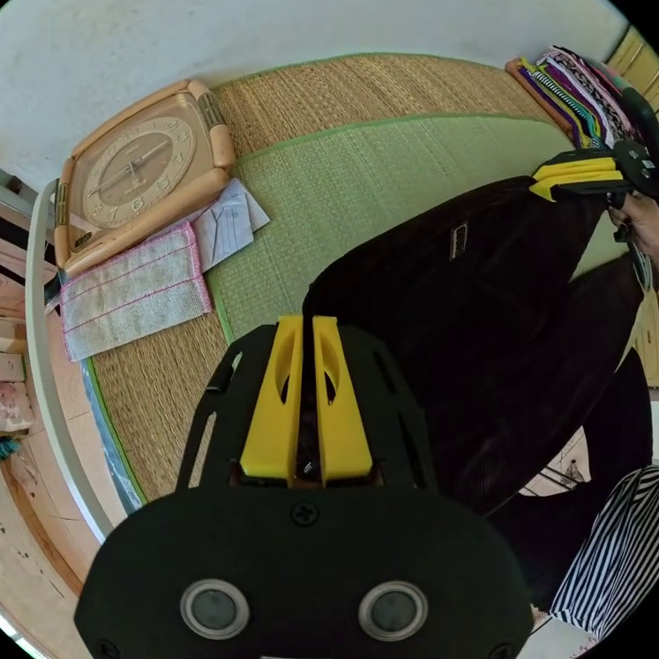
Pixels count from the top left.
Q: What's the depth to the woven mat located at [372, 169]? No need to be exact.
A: About 39 centimetres.
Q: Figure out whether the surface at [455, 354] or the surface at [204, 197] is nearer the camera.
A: The surface at [204, 197].
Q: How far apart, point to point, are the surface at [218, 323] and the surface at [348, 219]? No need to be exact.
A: About 26 centimetres.
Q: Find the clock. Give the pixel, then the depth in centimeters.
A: [138, 166], 32 centimetres
